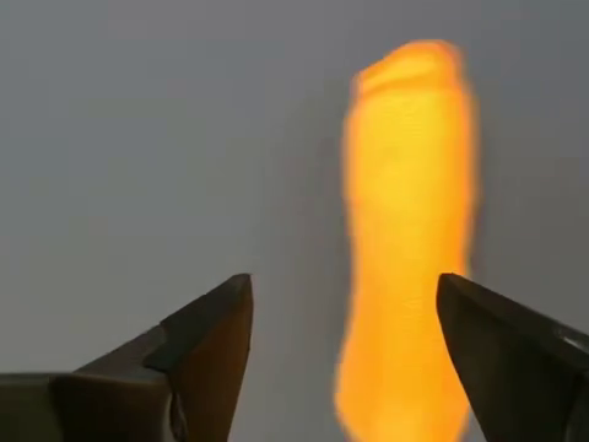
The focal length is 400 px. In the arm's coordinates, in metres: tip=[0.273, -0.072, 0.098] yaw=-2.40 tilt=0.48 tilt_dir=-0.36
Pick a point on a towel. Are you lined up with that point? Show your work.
Towel: at (410, 233)
Where the gripper would land: (366, 279)
Error right in the image ≈ 0.019 m
Error up in the image ≈ 0.019 m
Image right, in the arm's axes = (cos(yaw), sin(yaw)) = (cos(-2.40), sin(-2.40)) = (-0.737, -0.675)
Image up, in the arm's axes = (-sin(yaw), cos(yaw)) = (0.675, -0.737)
Move = error right × image right + error up × image up = 0.019 × (-0.737, -0.675) + 0.019 × (0.675, -0.737) = (-0.001, -0.027) m
New position = tip + move = (0.273, -0.072) + (-0.001, -0.027) = (0.272, -0.099) m
Length of the move = √((-0.001)² + (-0.027)²) = 0.027 m
Lined up (within 0.02 m)? 0.027 ≥ 0.02, so no
